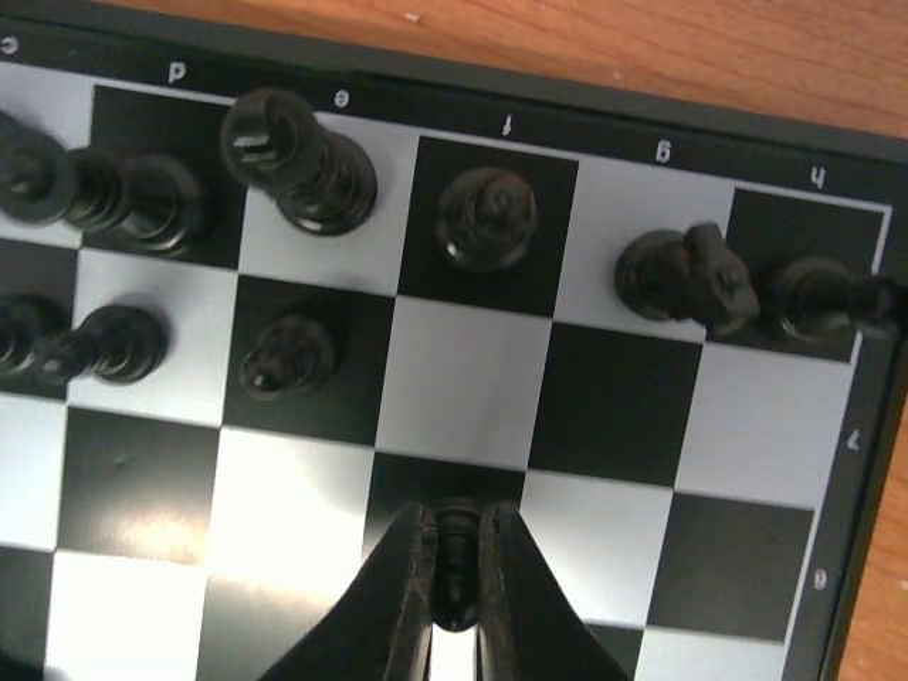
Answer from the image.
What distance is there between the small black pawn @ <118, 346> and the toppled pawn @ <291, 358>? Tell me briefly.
Around 33 mm, point to point.
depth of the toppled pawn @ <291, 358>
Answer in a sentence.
The toppled pawn @ <291, 358> sits about 96 mm away.
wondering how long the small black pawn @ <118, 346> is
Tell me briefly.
About 22 mm.
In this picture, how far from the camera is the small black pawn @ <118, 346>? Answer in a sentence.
That's 100 mm.
